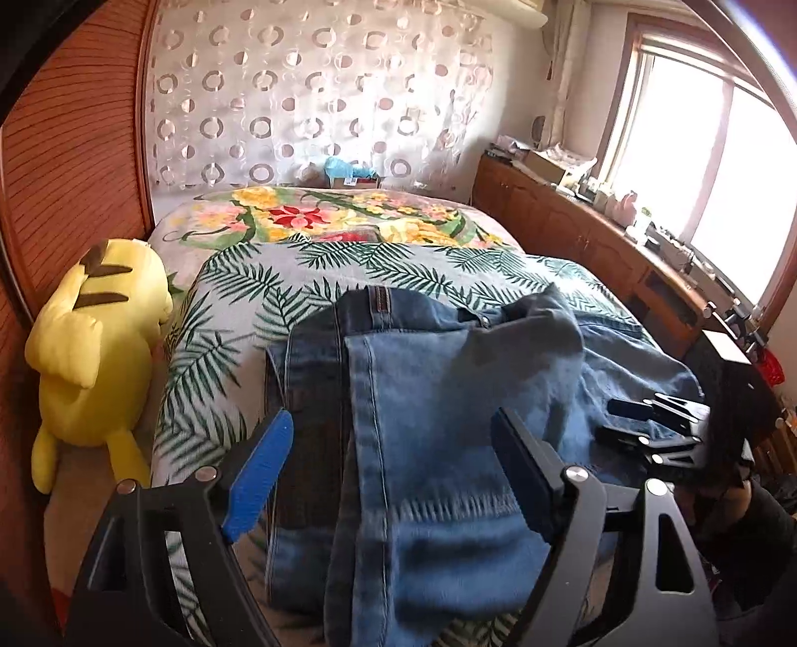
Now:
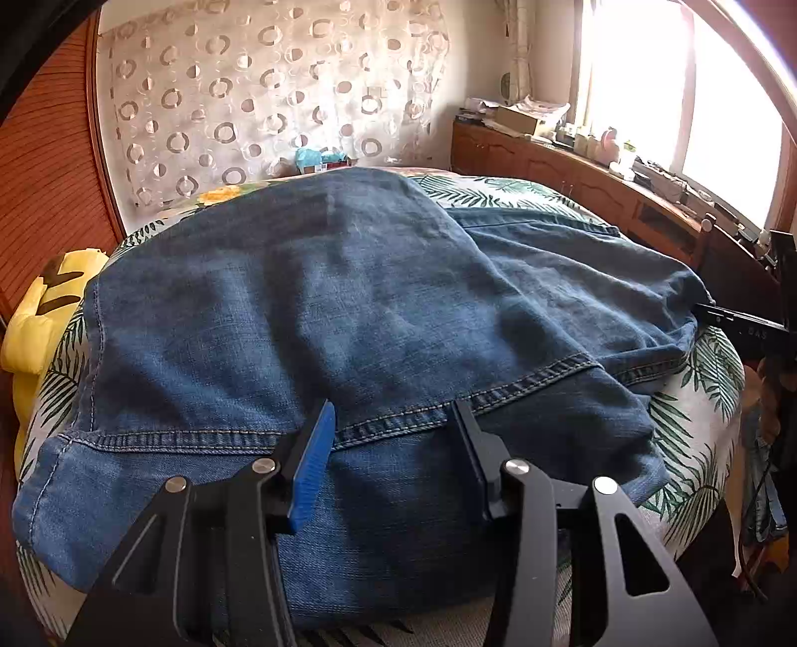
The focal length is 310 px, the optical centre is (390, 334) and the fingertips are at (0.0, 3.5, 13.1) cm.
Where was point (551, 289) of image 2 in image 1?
[603, 389]
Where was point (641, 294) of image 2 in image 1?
[655, 392]
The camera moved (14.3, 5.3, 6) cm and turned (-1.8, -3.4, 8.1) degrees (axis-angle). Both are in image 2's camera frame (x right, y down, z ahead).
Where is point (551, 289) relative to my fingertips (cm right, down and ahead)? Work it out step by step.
In image 1: (603, 389)
Lens distortion: too large to triangulate
Depth ≈ 19.3 cm
Right of the camera ≈ 11.2 cm
Down from the camera ≈ -3.1 cm
From the fingertips = (right, down, depth) - fingertips = (11.2, -3.1, 19.3) - (0.0, 3.5, 13.1) = (11.2, -6.6, 6.2) cm
Between the fingers? no
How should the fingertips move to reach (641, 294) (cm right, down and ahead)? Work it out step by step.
In image 1: (655, 392)
Lens distortion: too large to triangulate
Depth ≈ 19.3 cm
Right of the camera ≈ 20.9 cm
Down from the camera ≈ -3.3 cm
From the fingertips = (right, down, depth) - fingertips = (20.9, -3.3, 19.3) - (0.0, 3.5, 13.1) = (20.9, -6.8, 6.2) cm
Between the fingers? no
